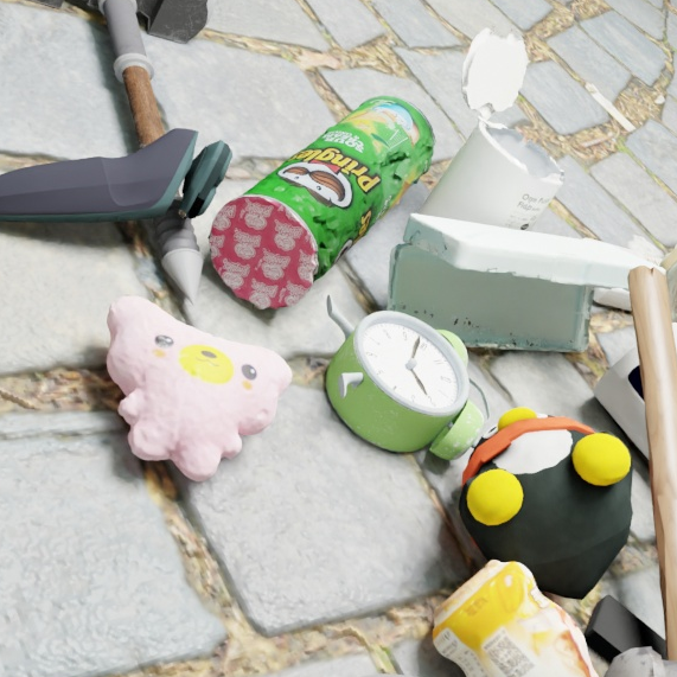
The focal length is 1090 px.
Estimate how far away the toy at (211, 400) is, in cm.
55.7
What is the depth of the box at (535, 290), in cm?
75.1
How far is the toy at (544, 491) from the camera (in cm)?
62.4
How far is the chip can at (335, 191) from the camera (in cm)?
72.7
